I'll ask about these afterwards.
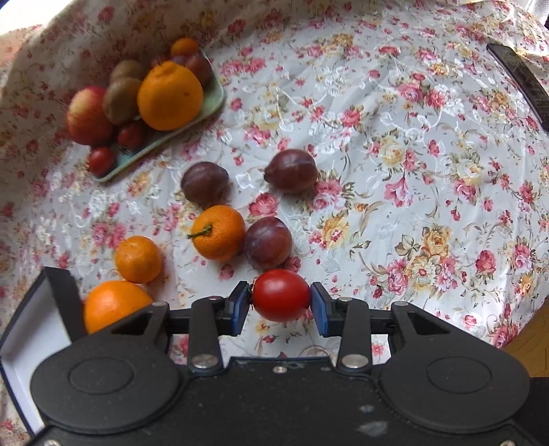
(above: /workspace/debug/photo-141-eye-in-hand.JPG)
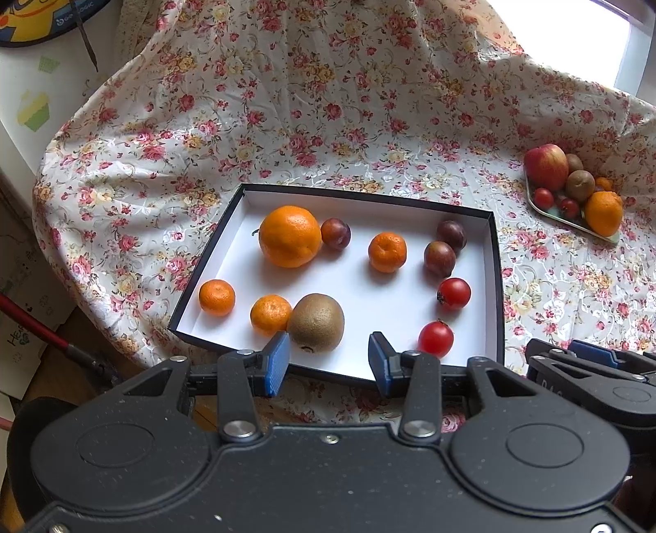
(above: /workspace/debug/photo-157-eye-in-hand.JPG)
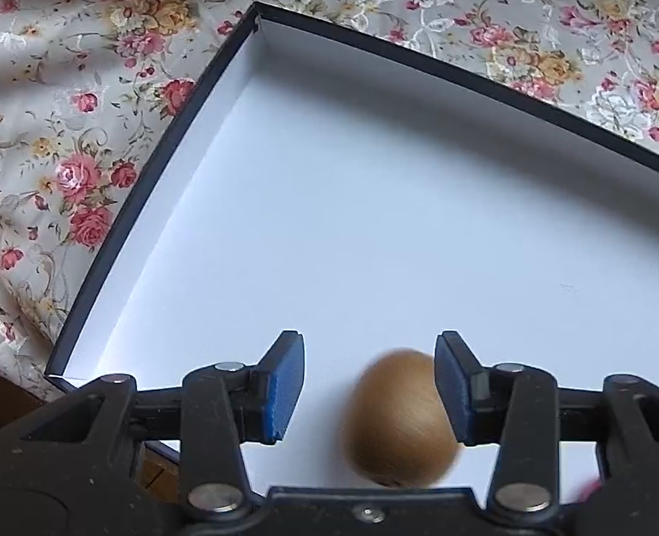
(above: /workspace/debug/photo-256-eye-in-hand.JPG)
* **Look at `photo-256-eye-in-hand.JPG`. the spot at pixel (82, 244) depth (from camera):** 26.2 centimetres
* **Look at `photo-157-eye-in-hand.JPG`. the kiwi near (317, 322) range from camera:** 25.9 centimetres
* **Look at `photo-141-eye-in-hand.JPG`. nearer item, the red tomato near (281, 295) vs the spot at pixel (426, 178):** The red tomato near (281, 295)
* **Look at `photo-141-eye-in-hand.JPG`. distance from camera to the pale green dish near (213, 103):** 23.2 centimetres
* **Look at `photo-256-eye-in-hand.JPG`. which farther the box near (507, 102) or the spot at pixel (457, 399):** The box near (507, 102)
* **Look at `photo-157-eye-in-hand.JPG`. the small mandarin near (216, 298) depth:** 29.5 centimetres
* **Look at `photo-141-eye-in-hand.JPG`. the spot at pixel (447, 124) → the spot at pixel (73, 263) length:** 43.2 centimetres
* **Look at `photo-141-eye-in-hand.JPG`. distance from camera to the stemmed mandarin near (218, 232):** 17.4 centimetres
